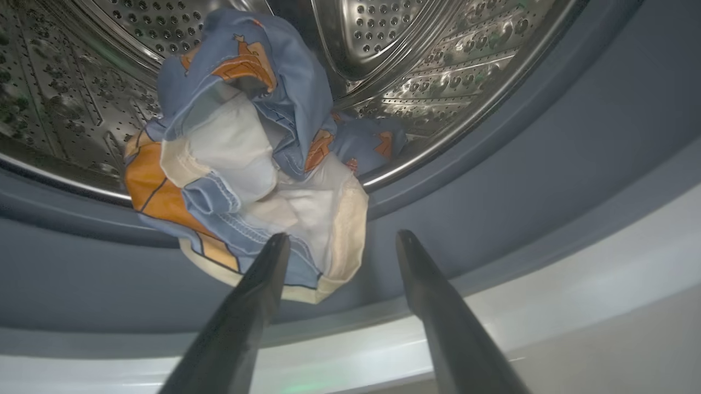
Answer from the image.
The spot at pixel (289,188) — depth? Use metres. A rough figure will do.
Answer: Depth: 0.20 metres.
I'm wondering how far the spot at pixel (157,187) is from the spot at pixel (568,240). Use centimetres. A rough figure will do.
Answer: Around 20 centimetres.
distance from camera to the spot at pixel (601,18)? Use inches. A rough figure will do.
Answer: I'd estimate 4 inches.
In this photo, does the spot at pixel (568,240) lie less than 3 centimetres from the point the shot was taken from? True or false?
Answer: false
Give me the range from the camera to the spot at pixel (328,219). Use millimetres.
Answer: Approximately 154 millimetres.
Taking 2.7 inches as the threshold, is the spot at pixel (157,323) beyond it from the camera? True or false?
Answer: true
